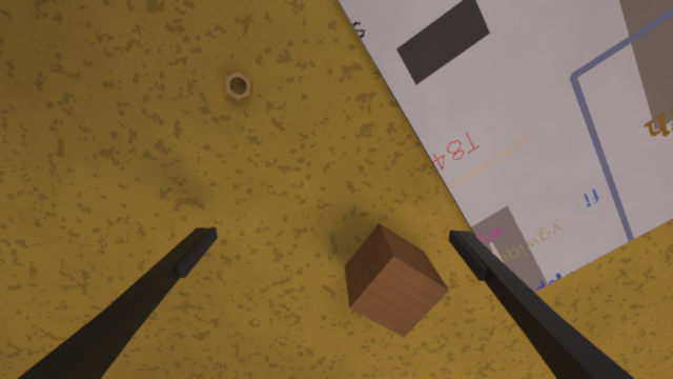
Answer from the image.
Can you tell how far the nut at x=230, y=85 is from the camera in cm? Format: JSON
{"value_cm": 11.5}
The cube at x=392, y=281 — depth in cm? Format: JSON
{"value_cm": 11.7}
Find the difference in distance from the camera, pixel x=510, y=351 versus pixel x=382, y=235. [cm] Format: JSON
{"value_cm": 4.5}
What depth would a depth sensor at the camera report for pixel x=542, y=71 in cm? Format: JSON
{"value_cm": 12.0}
